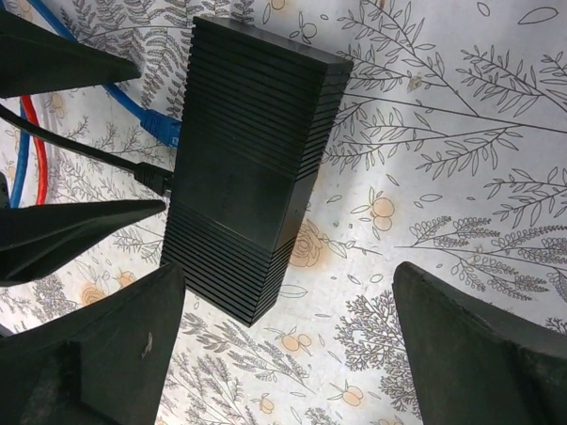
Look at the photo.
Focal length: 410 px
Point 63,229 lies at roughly 174 millimetres from the camera.
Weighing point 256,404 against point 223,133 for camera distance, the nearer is point 223,133.
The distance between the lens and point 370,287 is 206 millimetres.
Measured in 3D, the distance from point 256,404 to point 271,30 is 236 millimetres.
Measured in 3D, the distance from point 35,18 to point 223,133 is 172 millimetres.
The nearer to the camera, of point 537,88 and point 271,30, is point 537,88.
